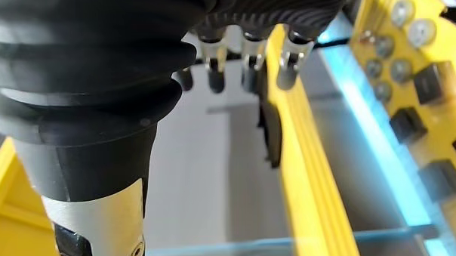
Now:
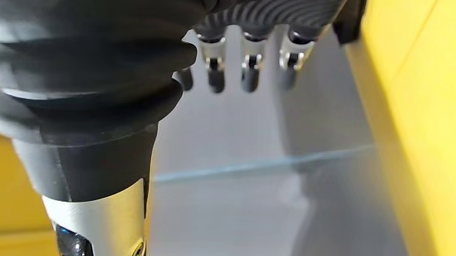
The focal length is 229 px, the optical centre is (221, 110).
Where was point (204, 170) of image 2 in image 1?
[153, 250]
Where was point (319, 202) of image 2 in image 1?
out of view
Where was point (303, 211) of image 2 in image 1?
out of view
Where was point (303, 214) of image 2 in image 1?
out of view
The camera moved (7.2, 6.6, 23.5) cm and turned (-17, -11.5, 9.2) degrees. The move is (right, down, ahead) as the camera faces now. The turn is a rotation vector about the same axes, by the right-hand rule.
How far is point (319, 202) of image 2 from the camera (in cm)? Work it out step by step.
Same point in image 1: out of view, so can't triangulate
Estimated depth ~ 81.2 cm
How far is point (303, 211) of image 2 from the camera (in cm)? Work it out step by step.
Same point in image 1: out of view, so can't triangulate
Estimated depth ~ 82.1 cm
